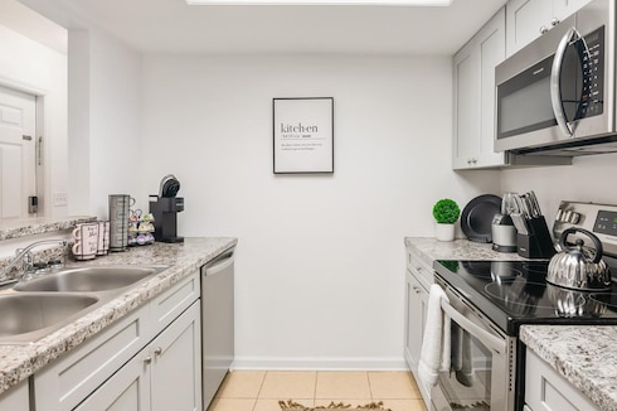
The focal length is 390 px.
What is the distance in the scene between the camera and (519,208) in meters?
1.96

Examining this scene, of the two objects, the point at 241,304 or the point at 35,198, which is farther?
the point at 35,198

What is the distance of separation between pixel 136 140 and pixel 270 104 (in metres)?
0.96

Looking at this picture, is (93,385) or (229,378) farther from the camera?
(229,378)

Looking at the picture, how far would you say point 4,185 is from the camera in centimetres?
313

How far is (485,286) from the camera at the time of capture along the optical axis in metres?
1.38

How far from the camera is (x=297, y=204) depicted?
9.18 feet

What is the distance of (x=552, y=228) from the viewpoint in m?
2.00

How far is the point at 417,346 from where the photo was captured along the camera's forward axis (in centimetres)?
238

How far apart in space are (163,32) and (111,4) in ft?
1.27

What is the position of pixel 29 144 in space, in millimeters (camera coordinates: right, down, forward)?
(-2300, -507, 3392)

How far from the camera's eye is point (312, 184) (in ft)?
9.12

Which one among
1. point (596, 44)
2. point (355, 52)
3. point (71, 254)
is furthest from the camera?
point (355, 52)

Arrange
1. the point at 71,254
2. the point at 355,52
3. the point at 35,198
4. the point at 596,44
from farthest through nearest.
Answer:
the point at 35,198 > the point at 355,52 > the point at 71,254 > the point at 596,44

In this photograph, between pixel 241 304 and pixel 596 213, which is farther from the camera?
pixel 241 304

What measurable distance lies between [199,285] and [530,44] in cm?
190

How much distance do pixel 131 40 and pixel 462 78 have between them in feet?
7.01

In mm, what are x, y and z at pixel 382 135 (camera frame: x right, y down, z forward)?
(522, -491, 2741)

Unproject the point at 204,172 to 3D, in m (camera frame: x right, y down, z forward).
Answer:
(-0.73, -0.24, 2.83)

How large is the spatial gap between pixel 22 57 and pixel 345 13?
2.71 meters

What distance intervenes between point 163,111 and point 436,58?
6.41 feet

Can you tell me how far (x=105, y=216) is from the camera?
243 cm

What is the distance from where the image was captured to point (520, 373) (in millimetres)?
1038
